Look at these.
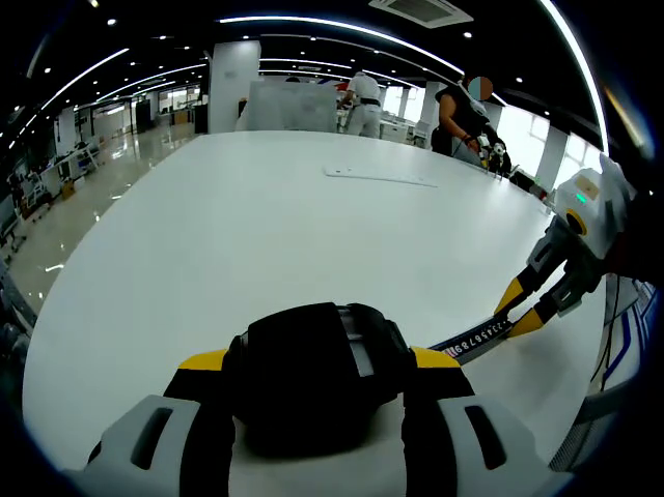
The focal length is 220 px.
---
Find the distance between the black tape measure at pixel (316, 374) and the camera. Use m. I'd say 0.063 meters.
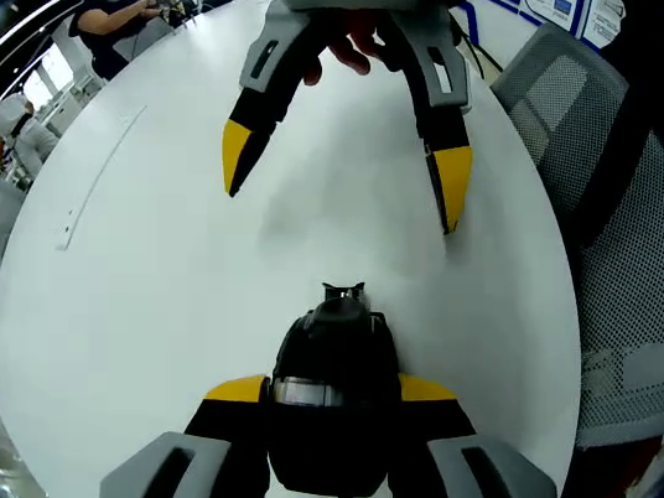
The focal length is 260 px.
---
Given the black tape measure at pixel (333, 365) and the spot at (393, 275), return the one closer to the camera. Pretty sure it's the black tape measure at pixel (333, 365).
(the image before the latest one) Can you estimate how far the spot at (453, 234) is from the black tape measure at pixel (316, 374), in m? About 0.349 meters apart.
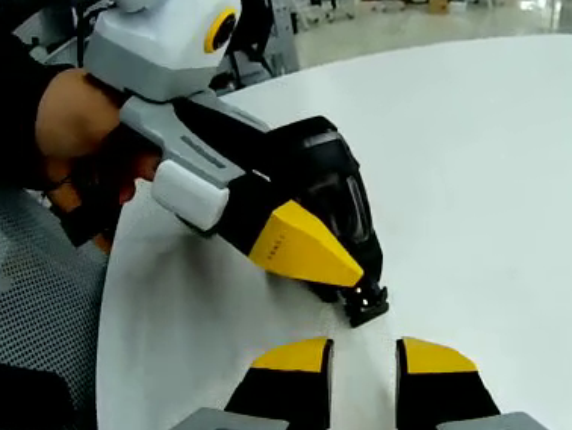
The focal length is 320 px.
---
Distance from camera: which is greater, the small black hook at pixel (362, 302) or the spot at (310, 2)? Looks like the spot at (310, 2).
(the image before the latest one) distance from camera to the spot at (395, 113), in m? Close to 0.252 meters.
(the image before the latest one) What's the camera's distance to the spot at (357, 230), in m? Estimated at 0.194 meters.
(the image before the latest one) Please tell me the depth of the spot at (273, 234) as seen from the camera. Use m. It's roughly 0.198 meters from the lens.
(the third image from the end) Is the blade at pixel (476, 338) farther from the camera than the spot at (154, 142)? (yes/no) no
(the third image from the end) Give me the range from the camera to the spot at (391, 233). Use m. About 0.298 meters.
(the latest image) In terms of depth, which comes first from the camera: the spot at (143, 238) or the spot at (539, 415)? The spot at (539, 415) is nearer.
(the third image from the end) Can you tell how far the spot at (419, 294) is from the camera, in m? About 0.214 meters.
